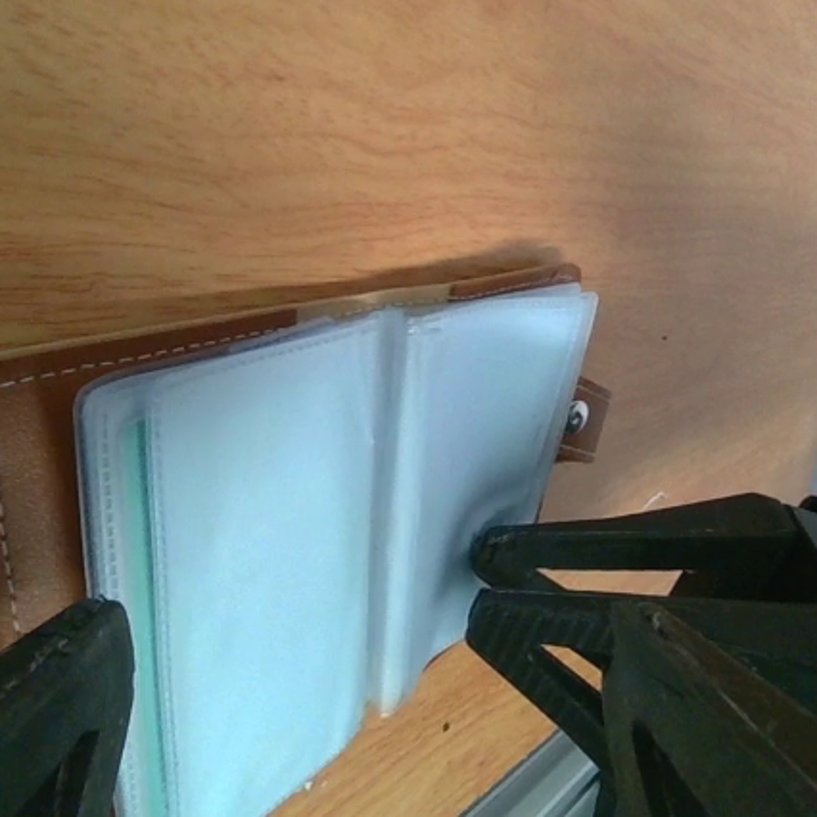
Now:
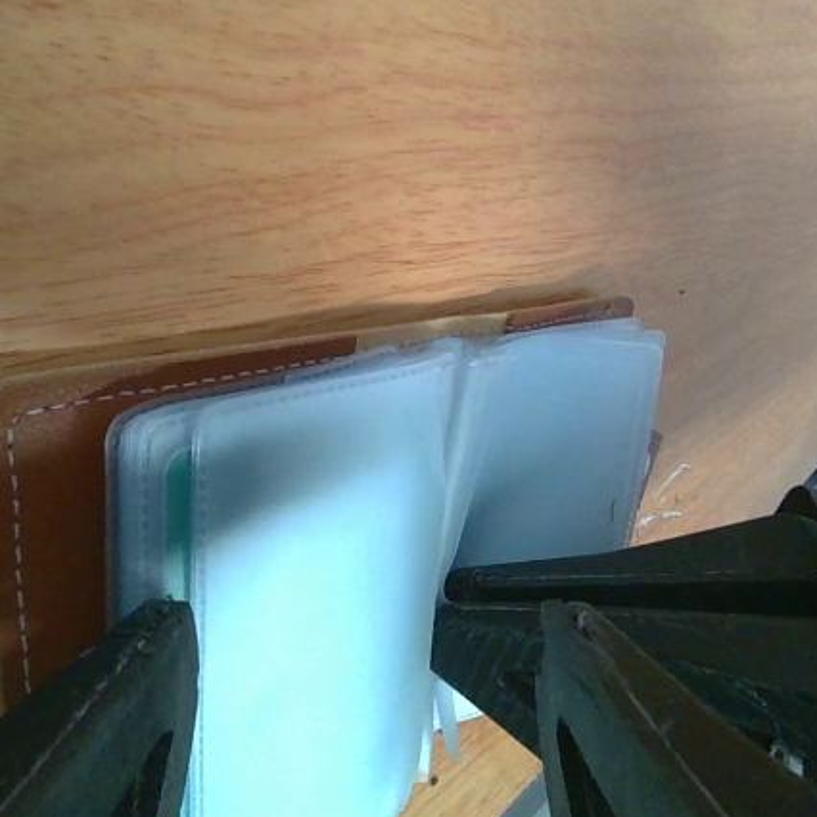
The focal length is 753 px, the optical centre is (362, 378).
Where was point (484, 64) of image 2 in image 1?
[527, 139]
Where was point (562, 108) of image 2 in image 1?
[579, 177]
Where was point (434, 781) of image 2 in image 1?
[446, 727]
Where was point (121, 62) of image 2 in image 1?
[310, 117]
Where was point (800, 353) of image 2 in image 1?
[766, 413]
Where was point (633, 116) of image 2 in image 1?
[631, 189]
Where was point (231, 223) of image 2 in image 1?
[357, 232]
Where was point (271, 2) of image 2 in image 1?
[397, 86]
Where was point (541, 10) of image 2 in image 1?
[568, 104]
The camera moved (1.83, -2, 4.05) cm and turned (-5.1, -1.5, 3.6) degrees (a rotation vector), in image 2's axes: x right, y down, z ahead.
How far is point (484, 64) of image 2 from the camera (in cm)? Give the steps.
In image 1: (527, 139)
Lens distortion: small
Corrected for the turn = (527, 139) rotated by (5.1, 1.5, -3.6) degrees = (536, 50)
Shift in x = 536 - 484 = 52 px
Pixels from centre = 536 - 362 = 174 px
Depth = (focal length * move right - pixels from centre * move ahead) / shift = (753 * 1.83 - 174 * 4.05) / 52 = (1377.99 - 704.7) / 52 = 673.29 / 52 = 12.9 cm
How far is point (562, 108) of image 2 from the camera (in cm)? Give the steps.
In image 1: (579, 177)
Lens distortion: small
Corrected for the turn = (579, 177) rotated by (5.1, 1.5, -3.6) degrees = (592, 87)
Shift in x = 592 - 562 = 30 px
Pixels from centre = 592 - 362 = 230 px
Depth = (focal length * move right - pixels from centre * move ahead) / shift = (753 * 1.83 - 230 * 4.05) / 30 = (1377.99 - 931.5) / 30 = 446.49 / 30 = 14.9 cm
